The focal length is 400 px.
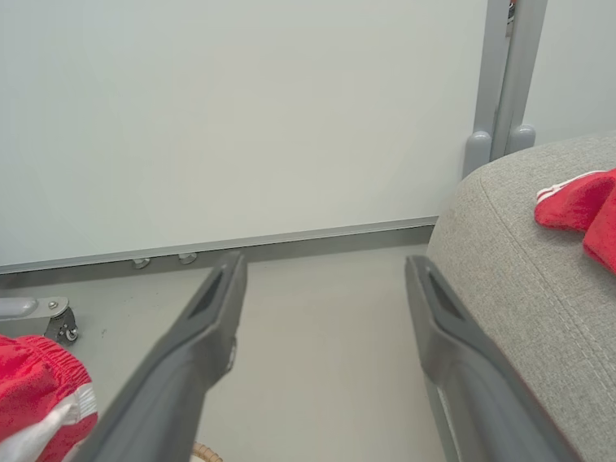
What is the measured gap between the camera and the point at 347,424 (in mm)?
528

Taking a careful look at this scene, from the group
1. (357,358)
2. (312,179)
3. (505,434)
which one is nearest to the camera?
(505,434)

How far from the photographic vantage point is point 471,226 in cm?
34.7

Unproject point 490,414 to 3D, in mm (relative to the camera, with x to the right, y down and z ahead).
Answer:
(30, 30, 65)

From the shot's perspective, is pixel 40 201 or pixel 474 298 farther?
pixel 40 201

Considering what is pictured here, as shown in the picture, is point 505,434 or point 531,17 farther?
point 531,17

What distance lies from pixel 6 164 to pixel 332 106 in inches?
21.40

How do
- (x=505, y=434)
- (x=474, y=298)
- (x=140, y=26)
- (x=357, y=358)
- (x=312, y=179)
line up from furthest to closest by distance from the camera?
1. (x=312, y=179)
2. (x=357, y=358)
3. (x=140, y=26)
4. (x=474, y=298)
5. (x=505, y=434)

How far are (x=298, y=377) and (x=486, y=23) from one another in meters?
0.57

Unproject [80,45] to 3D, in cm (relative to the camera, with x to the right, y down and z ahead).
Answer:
(-31.4, -25.5, 54.4)

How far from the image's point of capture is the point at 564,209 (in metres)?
0.26

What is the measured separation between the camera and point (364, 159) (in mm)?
658

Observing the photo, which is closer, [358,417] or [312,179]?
[358,417]

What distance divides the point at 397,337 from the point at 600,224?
1.418 ft

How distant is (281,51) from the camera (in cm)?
55.6

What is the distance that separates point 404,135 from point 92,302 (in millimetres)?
668

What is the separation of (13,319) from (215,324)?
777 mm

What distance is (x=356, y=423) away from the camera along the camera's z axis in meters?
0.53

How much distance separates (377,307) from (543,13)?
0.49m

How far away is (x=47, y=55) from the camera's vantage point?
55.1 cm

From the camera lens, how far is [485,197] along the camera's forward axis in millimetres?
352

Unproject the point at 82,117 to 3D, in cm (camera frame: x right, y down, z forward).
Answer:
(-34.4, -17.3, 60.5)

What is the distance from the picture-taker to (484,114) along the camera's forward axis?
2.017 feet
